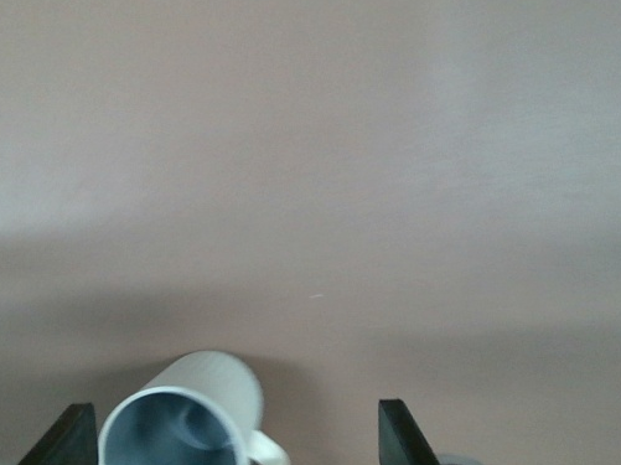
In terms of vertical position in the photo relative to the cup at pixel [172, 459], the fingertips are further up.
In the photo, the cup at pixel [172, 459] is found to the left of the gripper.
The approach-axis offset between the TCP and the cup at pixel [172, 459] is 5.2 in.
